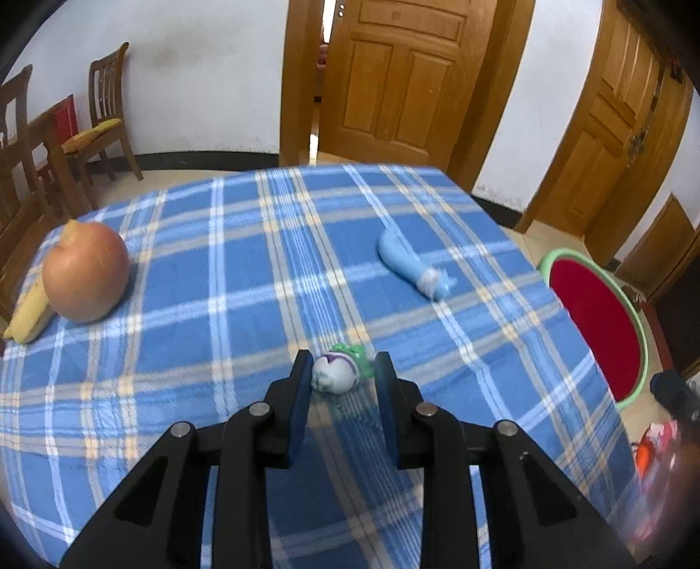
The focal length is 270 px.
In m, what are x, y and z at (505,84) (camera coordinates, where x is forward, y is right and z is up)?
(0.723, 0.663, 0.856)

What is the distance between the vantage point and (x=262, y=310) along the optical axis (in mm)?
163

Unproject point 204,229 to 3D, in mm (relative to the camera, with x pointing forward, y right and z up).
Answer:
(201, -120, 51)

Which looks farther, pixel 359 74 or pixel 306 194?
pixel 359 74

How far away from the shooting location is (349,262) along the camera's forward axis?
0.652ft

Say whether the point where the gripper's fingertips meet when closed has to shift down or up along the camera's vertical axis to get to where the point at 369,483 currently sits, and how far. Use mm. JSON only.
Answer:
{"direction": "down", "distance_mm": 61}

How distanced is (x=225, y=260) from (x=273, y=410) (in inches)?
5.57

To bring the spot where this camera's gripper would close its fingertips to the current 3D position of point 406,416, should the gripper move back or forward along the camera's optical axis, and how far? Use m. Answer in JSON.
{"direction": "back", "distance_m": 0.055}

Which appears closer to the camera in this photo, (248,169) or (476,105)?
(476,105)

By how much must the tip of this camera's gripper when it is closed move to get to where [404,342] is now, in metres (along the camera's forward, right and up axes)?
(0.032, 0.036, 0.002)

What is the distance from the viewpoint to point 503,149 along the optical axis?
3.179 feet

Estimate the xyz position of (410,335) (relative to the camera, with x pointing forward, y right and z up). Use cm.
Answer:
(16.6, 4.0, -2.9)

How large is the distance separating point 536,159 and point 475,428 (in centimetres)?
142.2

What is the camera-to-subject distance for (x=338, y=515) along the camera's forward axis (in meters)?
0.095

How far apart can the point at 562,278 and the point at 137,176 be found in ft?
6.382

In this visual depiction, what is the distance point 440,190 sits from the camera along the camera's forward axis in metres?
0.300

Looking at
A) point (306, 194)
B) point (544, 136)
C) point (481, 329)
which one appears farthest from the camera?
point (544, 136)

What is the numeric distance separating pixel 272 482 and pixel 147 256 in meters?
0.190

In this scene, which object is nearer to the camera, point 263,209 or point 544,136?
point 263,209

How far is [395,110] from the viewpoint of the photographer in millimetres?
1174

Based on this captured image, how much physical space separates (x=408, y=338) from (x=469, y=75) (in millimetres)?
1388

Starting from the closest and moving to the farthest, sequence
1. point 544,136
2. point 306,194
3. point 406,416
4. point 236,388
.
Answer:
1. point 406,416
2. point 236,388
3. point 306,194
4. point 544,136

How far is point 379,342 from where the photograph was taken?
160mm

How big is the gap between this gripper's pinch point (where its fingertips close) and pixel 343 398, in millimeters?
24

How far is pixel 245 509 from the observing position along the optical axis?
0.039m

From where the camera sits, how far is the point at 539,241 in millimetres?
1286

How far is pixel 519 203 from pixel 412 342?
56.17 inches
